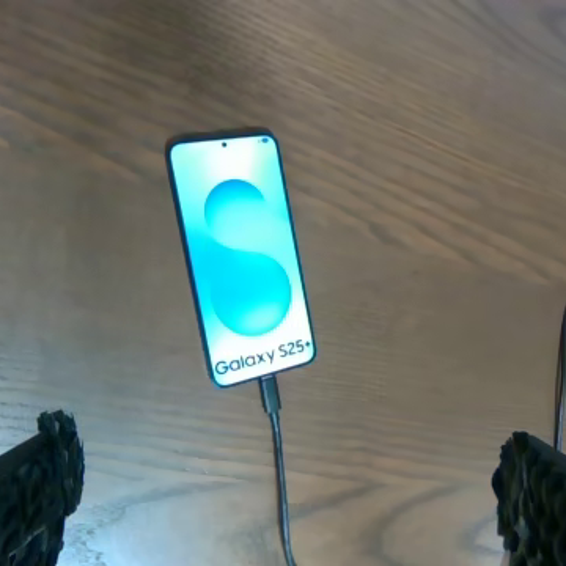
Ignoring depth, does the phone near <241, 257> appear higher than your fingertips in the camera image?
Yes.

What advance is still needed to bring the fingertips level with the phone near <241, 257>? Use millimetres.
Approx. 232 mm.

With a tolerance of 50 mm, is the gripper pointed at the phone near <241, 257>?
No.

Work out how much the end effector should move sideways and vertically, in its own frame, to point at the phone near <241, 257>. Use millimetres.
31 mm to the left; 57 mm down.

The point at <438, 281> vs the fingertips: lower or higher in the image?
Higher.

